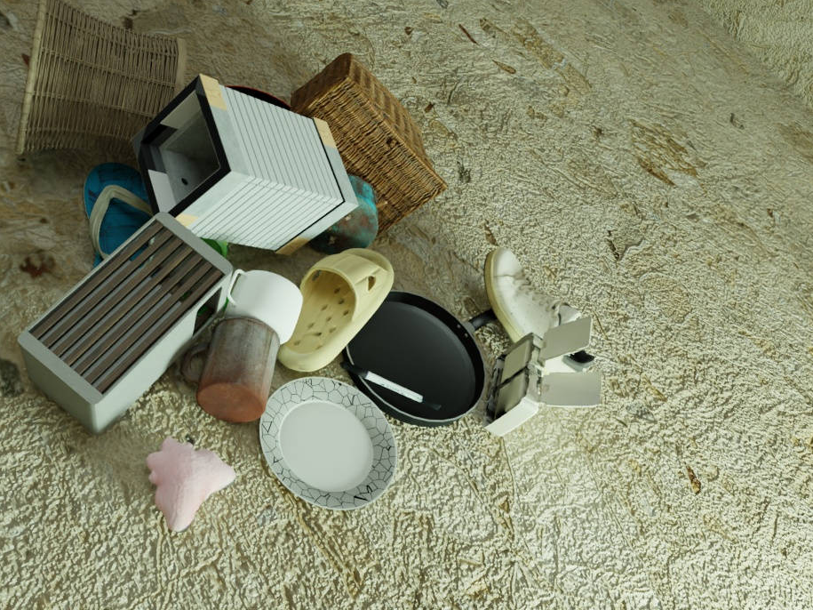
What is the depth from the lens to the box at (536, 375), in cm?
116.4
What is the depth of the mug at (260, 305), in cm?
107.5
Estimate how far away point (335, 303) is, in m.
1.11
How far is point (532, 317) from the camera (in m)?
1.22
